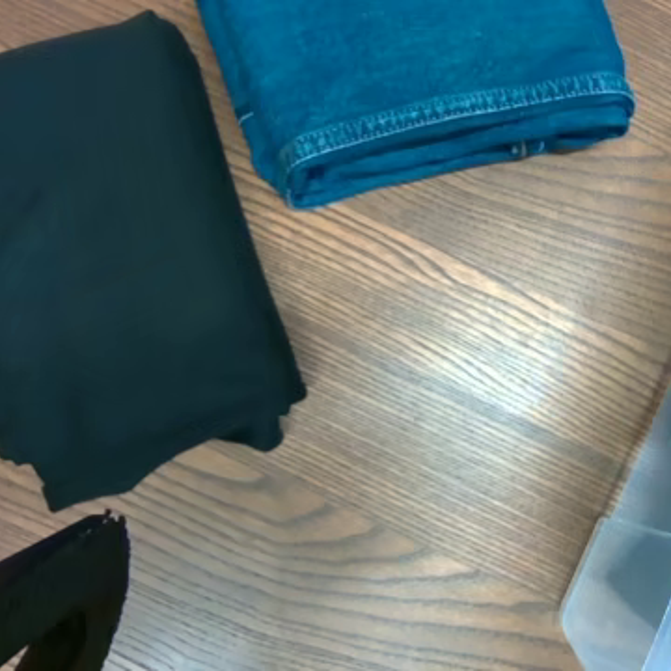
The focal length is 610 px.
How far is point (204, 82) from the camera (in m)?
0.359
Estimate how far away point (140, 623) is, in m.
0.330
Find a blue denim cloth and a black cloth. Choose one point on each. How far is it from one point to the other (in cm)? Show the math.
Blue denim cloth: pixel (396, 92), depth ≈ 31.0 cm
Black cloth: pixel (129, 345), depth ≈ 29.9 cm
Difference across the image ≈ 18.5 cm
Depth difference = 31.0 - 29.9 = 1.1 cm
Distance = √(difference across the image² + depth difference²) = √(18.5² + 1.1²) = 18.5 cm
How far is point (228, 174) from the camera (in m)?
0.334
